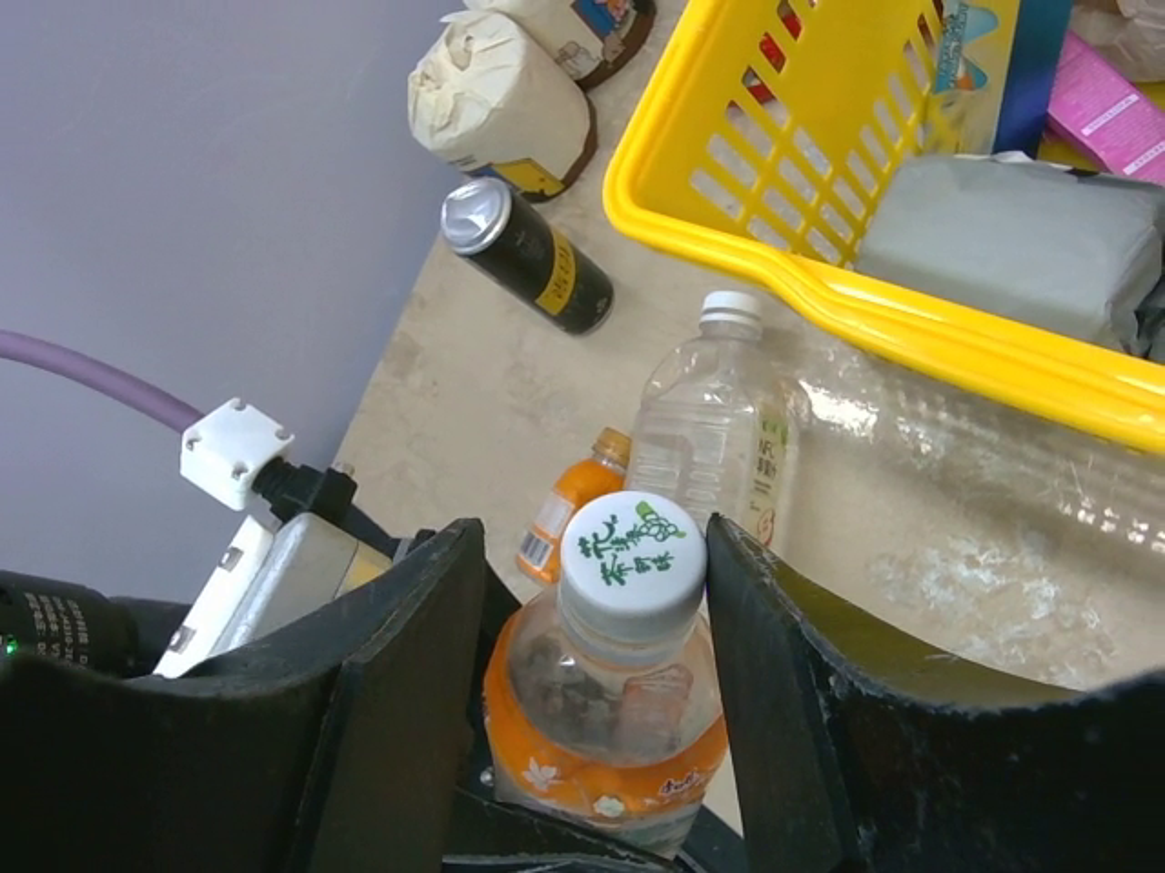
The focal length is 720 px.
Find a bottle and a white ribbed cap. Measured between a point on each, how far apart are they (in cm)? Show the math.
Bottle: at (605, 719), depth: about 16.3 cm
White ribbed cap: at (632, 546), depth: about 13.6 cm
Gap in the image plane: about 4.4 cm
Depth gap = 16.3 - 13.6 = 2.7 cm
Straight-line distance = sqrt(gap in the image plane^2 + depth gap^2) = sqrt(4.4^2 + 2.7^2) = 5.2 cm
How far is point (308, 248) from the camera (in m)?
0.642
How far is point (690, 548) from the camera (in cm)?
13.5
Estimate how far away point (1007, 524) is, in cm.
39.2
